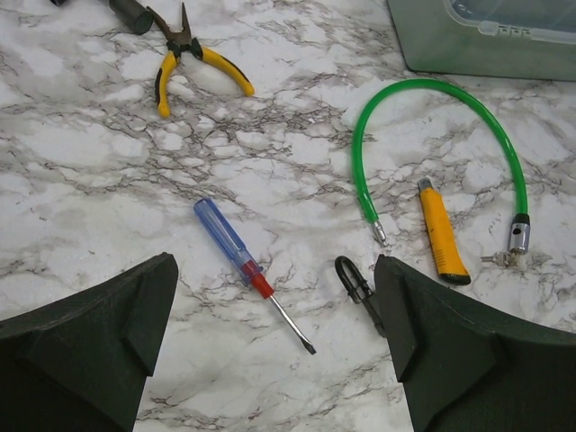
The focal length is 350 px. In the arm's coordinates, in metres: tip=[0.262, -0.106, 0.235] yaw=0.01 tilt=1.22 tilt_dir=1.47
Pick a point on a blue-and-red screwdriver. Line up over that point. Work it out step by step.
Blue-and-red screwdriver: pixel (212, 220)
Going straight down, the gripper lands at: (219, 309)
Error right in the image ~ -0.014 m
Error up in the image ~ 0.085 m
Image right, in the arm's axes = (cos(yaw), sin(yaw)) = (cos(0.01), sin(0.01)) = (1.000, 0.010)
Image up, in the arm's axes = (-sin(yaw), cos(yaw)) = (-0.010, 1.000)
Move = error right * image right + error up * image up = -0.014 * (1.000, 0.010) + 0.085 * (-0.010, 1.000) = (-0.015, 0.085) m
Target = tip + move = (0.262, -0.106) + (-0.015, 0.085) = (0.247, -0.021) m
Length of the move = sqrt((-0.015)**2 + 0.085**2) = 0.086 m
Already lined up (within 0.02 m)? 0.086 >= 0.02, so no
